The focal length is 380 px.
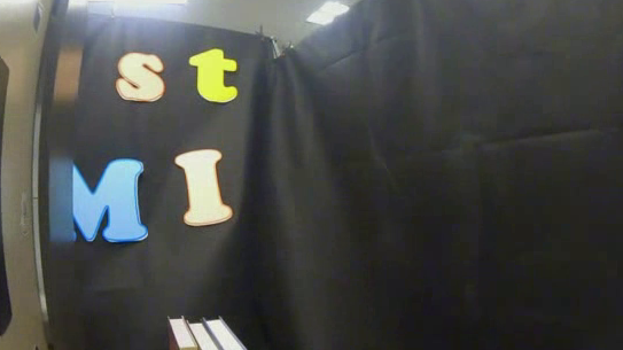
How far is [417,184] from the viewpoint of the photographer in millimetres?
810

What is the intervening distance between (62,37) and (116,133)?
67.8cm

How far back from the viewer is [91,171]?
921mm

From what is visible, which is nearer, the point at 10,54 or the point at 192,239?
the point at 10,54

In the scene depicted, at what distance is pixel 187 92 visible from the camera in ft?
3.840

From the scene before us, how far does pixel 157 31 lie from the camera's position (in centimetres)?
117.5

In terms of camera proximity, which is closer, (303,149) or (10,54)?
(10,54)

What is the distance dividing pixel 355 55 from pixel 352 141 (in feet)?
0.962

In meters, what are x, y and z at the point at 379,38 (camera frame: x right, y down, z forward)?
(0.205, -0.426, 0.948)

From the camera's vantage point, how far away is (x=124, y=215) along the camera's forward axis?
94.4 centimetres

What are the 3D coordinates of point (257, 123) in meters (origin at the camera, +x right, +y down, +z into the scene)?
(-0.184, -0.207, 1.266)

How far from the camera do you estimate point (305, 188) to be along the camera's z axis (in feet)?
3.623

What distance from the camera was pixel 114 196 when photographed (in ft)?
3.088

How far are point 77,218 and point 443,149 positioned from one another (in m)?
0.961

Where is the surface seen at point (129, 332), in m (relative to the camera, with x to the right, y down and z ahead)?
(-0.491, 0.501, 0.841)

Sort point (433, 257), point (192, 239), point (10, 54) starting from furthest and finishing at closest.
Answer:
point (192, 239) > point (433, 257) > point (10, 54)

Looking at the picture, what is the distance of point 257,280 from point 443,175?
2.225ft

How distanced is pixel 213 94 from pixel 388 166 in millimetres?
687

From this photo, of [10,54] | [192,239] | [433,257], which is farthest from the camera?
[192,239]

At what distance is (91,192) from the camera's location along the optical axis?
0.905 m

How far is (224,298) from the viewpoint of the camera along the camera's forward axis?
1.014 metres

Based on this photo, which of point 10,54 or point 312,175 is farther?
point 312,175

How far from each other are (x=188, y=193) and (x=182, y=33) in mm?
705
